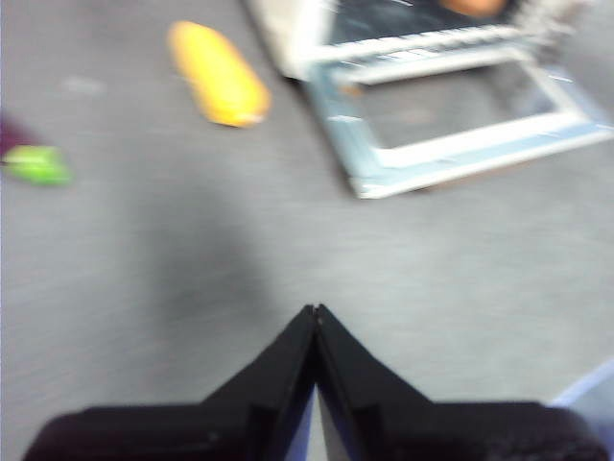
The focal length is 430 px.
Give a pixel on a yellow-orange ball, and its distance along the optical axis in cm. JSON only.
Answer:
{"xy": [218, 73], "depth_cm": 41.3}

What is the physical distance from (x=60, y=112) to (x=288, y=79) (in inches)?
8.81

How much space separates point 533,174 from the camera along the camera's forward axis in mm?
470

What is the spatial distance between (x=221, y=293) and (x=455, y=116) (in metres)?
0.325

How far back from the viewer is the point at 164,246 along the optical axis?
352mm

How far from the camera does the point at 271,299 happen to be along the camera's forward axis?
345mm

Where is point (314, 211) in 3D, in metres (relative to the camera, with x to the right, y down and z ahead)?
(0.000, -0.018, 0.396)

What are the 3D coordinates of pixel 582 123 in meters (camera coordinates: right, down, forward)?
(0.287, -0.115, 0.468)

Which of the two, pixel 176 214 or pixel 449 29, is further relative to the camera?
pixel 449 29

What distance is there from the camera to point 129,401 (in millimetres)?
290

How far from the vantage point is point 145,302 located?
0.326m

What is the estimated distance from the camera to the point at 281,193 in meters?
0.399

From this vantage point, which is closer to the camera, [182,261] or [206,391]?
[206,391]

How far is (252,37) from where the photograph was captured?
1.637 feet

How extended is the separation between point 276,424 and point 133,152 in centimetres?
36.9

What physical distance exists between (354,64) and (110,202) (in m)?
0.269

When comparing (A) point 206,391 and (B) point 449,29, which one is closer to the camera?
(A) point 206,391

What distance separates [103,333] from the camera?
12.19 inches
